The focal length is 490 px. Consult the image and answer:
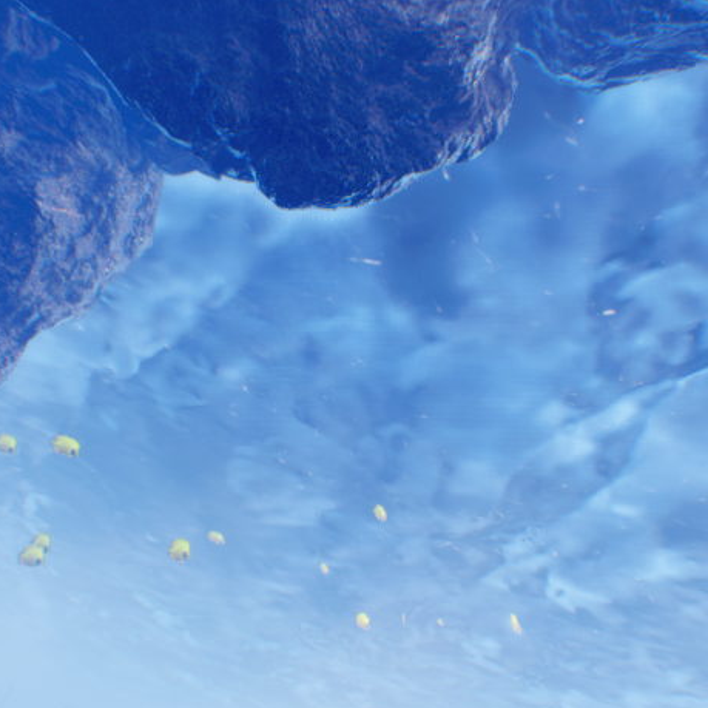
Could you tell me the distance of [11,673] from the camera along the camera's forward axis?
69593 millimetres

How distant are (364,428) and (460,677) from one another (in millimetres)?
18253

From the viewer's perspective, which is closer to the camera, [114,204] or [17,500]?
[114,204]

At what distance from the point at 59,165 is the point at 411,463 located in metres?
10.6

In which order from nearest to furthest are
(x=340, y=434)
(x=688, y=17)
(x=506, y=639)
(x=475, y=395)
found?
(x=688, y=17), (x=475, y=395), (x=340, y=434), (x=506, y=639)

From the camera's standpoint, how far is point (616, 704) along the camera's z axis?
20964 mm

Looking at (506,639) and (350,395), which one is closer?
(350,395)

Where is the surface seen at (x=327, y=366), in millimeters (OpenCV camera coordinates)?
(-668, 345, 12216)

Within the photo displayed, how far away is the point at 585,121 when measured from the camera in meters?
7.73

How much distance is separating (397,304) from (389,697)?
94.6ft

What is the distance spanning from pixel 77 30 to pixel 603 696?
27708 mm

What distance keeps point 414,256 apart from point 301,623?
2186cm

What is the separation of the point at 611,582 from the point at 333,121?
52.1 feet

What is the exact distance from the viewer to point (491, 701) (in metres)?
24.7

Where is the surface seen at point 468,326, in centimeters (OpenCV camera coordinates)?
(237, -54, 1048)

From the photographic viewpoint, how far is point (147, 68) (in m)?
5.67

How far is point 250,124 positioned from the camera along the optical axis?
5644 mm

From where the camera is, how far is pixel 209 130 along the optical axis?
5788 mm

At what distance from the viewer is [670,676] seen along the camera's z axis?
18081 millimetres

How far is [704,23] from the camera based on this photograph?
5.47m

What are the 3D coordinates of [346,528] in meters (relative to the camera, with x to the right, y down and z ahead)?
(-0.29, 6.21, 17.03)

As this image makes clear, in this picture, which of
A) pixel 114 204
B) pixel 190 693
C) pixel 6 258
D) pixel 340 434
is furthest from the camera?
pixel 190 693

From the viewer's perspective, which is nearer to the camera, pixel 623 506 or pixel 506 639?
pixel 623 506
